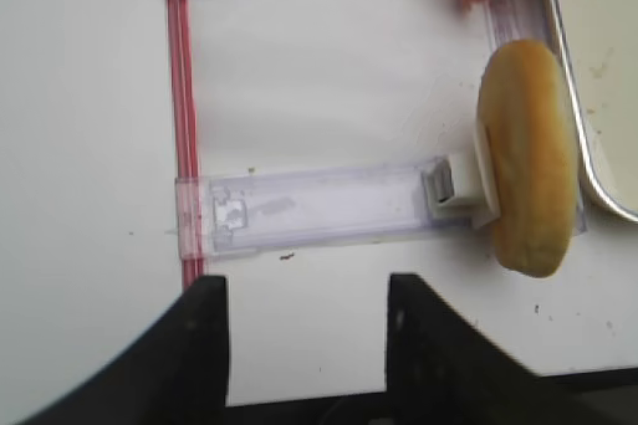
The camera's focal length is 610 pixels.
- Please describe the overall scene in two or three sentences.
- The photo looks down on a white surface with small crumbs scattered on it, and two dark gripper fingers appear at the bottom edge. A clear plastic strip lies across the surface, with a bread bun standing on edge against a white holder at its right end. Thin red lines run along the left side, and part of a metal-rimmed container is visible at the right edge.
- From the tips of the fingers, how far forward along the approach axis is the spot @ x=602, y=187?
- 0.173 meters
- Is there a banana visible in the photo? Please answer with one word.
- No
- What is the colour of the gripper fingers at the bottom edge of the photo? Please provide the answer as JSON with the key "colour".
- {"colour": "black"}
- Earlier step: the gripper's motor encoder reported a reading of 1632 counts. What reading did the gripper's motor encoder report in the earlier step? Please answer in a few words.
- 1632 counts
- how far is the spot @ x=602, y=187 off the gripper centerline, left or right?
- right: 0.146 meters
